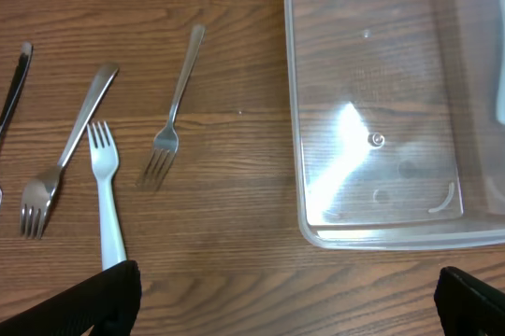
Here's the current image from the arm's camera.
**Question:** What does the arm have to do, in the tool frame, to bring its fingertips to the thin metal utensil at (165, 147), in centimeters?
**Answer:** It's 12.3 cm to the left, 4.1 cm down and 20.6 cm forward.

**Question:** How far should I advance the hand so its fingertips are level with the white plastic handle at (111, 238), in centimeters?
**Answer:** 15.0 cm or so.

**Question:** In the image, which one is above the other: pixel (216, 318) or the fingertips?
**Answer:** In the image, the fingertips are above pixel (216, 318).

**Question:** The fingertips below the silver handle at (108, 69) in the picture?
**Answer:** Yes.

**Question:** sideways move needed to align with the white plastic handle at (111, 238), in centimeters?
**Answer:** Approximately 16.3 cm to the left.

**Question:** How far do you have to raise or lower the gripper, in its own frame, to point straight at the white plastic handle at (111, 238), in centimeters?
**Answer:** It's 10.8 cm down in the gripper's frame.

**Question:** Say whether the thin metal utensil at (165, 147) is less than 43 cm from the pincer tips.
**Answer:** Yes.

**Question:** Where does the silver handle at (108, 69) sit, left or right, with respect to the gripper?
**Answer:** Left, that's it.

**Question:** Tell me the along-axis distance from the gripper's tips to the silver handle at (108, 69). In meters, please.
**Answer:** Around 0.252 m forward.

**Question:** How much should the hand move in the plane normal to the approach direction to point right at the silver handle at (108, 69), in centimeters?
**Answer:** To center the silver handle at (108, 69) on the tool axis, the gripper moves 18.6 cm to the left and 2.8 cm up.

